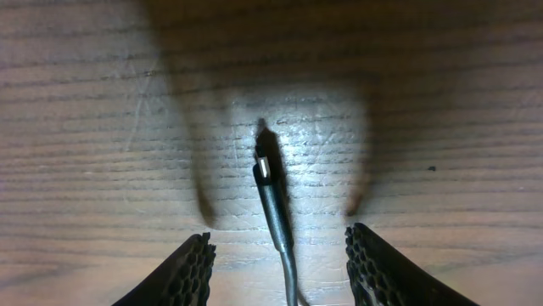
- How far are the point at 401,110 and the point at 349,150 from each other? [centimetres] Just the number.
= 1.6
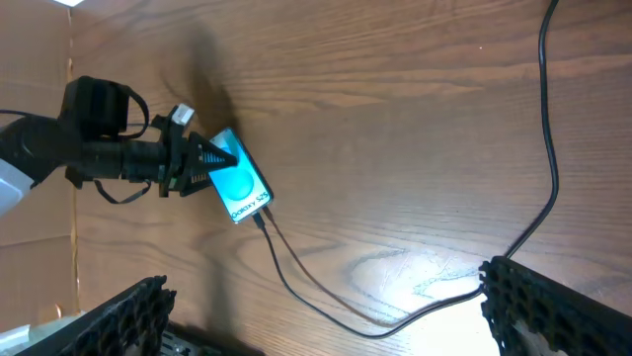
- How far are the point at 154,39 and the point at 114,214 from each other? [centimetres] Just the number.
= 40.5
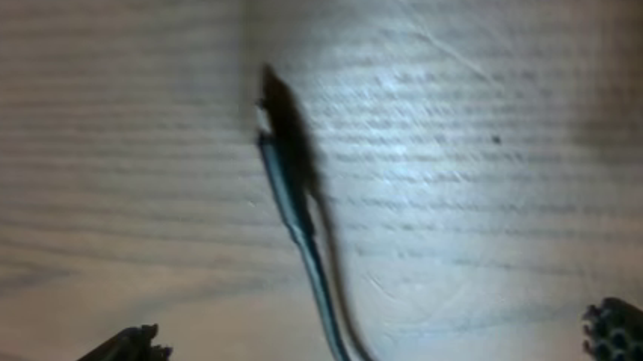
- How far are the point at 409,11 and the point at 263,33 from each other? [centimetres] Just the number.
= 2.9
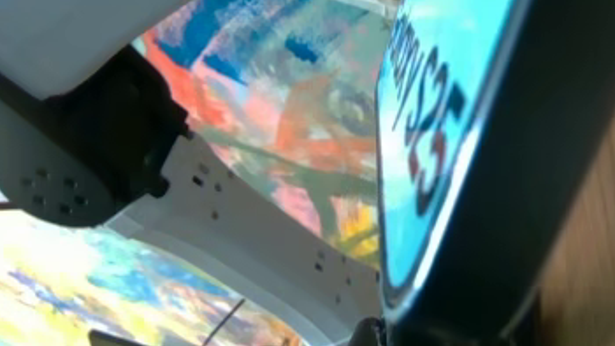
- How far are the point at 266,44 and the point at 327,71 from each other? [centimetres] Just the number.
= 11.5
